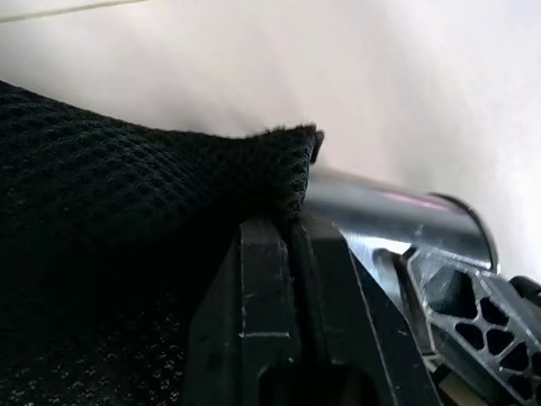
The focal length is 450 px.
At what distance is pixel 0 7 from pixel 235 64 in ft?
0.285

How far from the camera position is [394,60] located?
0.844 feet

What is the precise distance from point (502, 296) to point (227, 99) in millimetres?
117

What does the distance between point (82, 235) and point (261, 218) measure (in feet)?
0.132

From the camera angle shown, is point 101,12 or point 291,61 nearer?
point 101,12

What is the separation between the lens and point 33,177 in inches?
3.72

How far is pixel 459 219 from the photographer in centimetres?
13.7

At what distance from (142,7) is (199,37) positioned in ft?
0.080

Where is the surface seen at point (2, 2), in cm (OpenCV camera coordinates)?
(-8.1, -6.1, 12.8)

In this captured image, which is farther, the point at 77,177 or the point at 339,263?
the point at 77,177

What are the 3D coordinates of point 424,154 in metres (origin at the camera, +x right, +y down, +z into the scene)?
(0.085, -0.027, 0.251)

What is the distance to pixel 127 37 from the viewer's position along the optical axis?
153 mm

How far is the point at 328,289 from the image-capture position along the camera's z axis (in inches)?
2.54

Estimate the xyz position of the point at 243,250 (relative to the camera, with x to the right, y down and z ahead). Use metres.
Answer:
(-0.004, 0.008, 0.071)

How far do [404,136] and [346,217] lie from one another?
5.85 inches

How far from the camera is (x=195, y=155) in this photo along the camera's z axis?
0.423 feet

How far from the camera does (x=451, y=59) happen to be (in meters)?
0.299

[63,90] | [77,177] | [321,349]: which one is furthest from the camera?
[63,90]

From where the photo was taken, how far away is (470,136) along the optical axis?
289 millimetres

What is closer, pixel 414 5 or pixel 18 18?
pixel 18 18

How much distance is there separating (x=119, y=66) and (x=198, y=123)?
0.109 ft

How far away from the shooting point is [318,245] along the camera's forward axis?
73mm

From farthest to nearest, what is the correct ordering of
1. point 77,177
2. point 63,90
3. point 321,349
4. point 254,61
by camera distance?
point 254,61 > point 63,90 > point 77,177 > point 321,349
